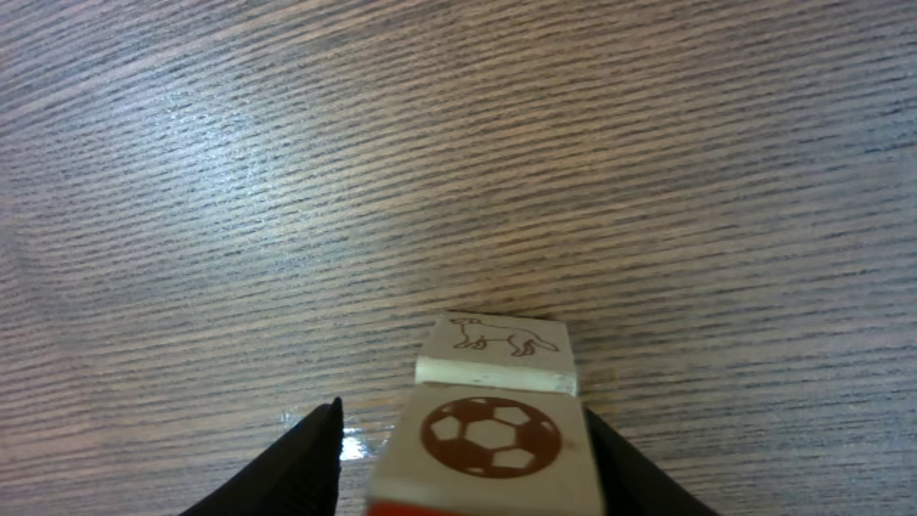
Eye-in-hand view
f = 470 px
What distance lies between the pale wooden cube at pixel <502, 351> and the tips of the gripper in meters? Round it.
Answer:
approx. 0.02 metres
